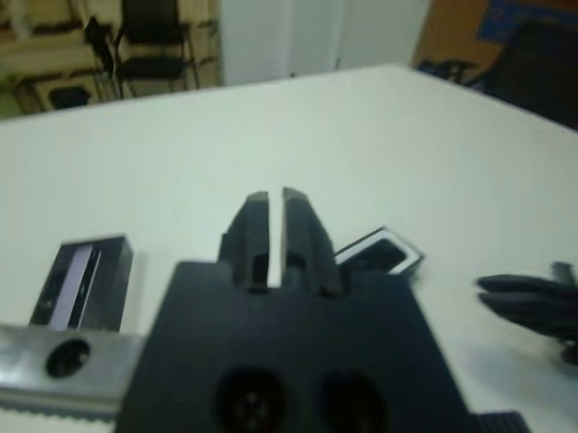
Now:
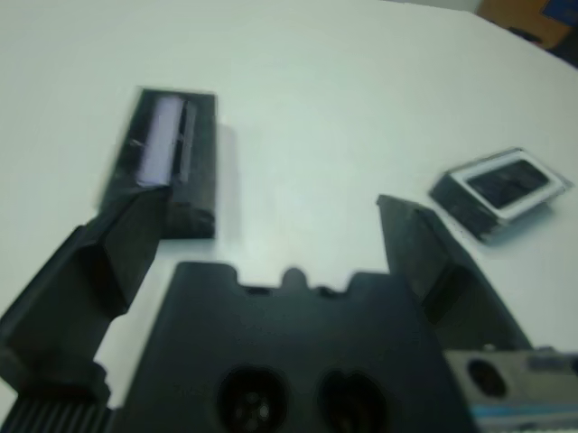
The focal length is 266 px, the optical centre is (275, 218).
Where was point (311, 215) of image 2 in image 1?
hidden
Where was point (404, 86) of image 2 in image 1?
[332, 160]
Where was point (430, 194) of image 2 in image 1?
hidden
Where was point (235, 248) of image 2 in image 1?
hidden
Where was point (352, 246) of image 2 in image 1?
hidden
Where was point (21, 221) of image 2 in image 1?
out of view
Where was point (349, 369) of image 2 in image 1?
on the gripper
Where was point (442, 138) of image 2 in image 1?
[361, 210]
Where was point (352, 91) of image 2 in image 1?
[281, 176]
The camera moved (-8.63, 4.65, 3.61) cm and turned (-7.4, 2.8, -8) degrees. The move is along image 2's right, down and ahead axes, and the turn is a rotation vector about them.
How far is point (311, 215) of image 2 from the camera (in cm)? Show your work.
In image 1: hidden, so can't triangulate
Estimated depth ~ 18.2 cm
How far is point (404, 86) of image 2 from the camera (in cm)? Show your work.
In image 1: (332, 160)
Lens distortion: small
Without the rotation = (332, 160) rotated by (7.4, -2.8, 8) degrees = (330, 132)
Disparity in x = 330 - 404 = -74 px
Pixels from centre = 330 - 275 = 55 px
Depth = (focal length * move right - pixels from centre * move ahead) / disparity = (266 * (-8.63) - 55 * 3.61) / (-74) = (-2295.58 - 198.55) / (-74) = -2494.13 / (-74) = 33.7 cm
